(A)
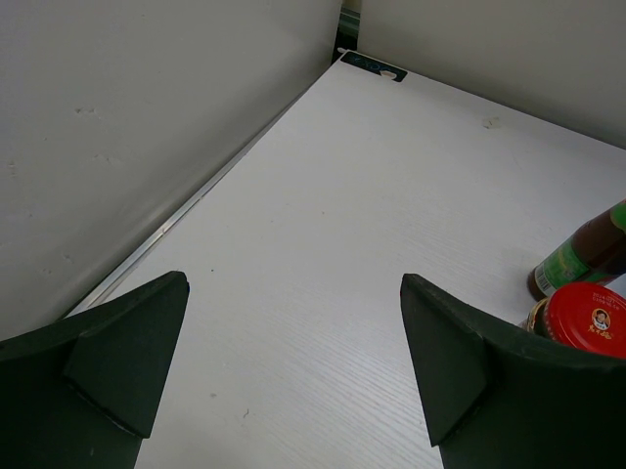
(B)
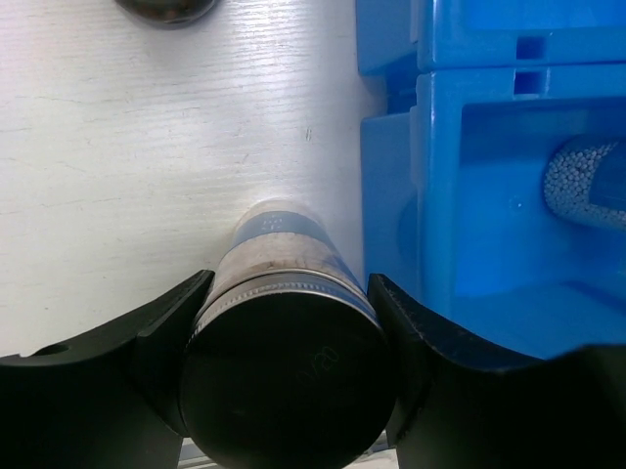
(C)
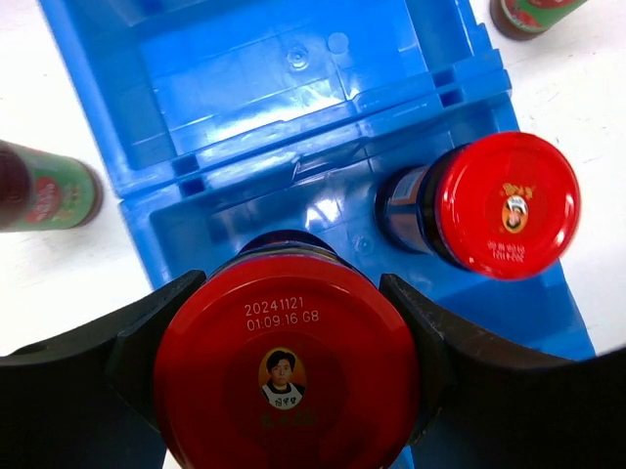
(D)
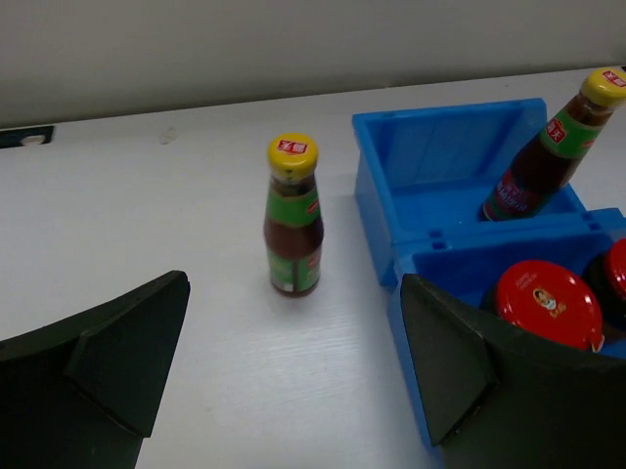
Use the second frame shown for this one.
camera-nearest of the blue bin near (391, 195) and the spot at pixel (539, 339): The blue bin near (391, 195)
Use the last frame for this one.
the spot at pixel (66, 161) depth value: 0.490 m
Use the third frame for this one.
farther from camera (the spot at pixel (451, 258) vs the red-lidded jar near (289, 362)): The spot at pixel (451, 258)
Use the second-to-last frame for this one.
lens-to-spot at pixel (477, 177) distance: 0.166 m
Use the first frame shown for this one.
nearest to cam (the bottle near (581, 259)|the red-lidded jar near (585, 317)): The red-lidded jar
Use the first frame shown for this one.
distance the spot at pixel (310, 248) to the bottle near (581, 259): 0.263 m
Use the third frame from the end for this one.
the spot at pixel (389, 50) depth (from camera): 0.173 m
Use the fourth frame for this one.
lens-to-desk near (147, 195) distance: 0.464 m
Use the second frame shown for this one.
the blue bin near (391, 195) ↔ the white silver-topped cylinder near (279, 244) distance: 0.083 m
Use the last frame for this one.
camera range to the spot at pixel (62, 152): 0.499 m
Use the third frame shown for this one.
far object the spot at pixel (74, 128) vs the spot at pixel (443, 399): The spot at pixel (74, 128)
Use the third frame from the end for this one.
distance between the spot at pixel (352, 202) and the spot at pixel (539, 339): 0.137 m
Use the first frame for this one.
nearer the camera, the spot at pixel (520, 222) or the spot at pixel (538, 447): The spot at pixel (538, 447)
